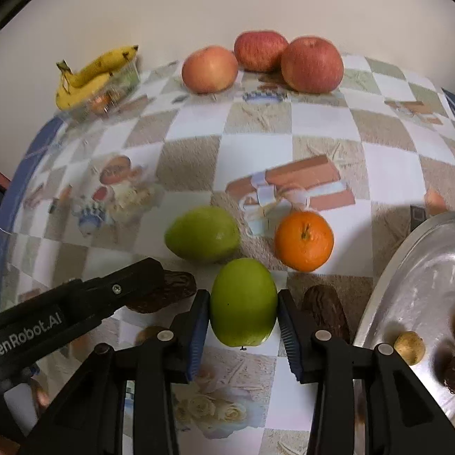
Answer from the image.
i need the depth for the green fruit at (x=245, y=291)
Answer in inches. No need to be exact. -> Approximately 4 in
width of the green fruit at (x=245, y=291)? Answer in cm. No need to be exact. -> Approximately 4 cm
